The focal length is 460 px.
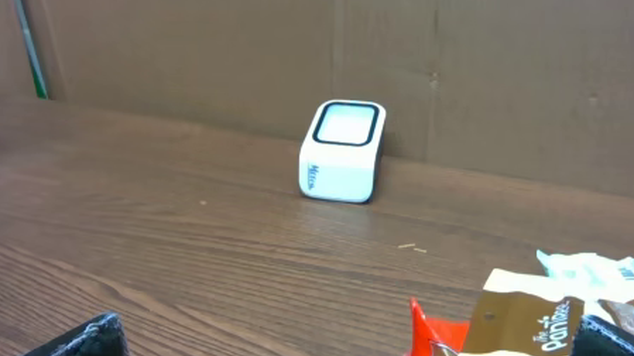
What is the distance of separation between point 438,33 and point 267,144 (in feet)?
0.996

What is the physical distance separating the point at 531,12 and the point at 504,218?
0.788 feet

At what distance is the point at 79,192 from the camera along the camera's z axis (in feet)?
1.905

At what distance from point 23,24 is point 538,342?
1.106 m

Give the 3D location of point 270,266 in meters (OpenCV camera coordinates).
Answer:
(-0.043, 0.082, 0.434)

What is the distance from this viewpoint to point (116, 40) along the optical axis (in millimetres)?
854

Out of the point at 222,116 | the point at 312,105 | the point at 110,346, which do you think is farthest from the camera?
the point at 222,116

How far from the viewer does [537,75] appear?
534 millimetres

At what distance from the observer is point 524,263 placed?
42.2cm

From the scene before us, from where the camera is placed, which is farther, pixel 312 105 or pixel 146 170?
pixel 312 105

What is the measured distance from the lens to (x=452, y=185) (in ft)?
1.883

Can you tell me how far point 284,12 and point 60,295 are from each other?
0.462 meters

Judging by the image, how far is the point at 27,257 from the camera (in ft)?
1.500

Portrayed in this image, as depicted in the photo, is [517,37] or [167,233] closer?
[167,233]

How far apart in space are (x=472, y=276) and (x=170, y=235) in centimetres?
30.6

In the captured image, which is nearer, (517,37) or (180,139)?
(517,37)

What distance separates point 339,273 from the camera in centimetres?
42.1

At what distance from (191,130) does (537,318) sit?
0.637m

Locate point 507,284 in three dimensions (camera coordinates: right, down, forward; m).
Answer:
(0.135, 0.076, 0.317)

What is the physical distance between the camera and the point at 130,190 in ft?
1.920

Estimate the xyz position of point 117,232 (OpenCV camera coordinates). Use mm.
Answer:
(-208, 57, 495)

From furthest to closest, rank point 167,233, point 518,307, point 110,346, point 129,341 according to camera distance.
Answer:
1. point 167,233
2. point 129,341
3. point 518,307
4. point 110,346

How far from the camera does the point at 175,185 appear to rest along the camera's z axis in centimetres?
59.5
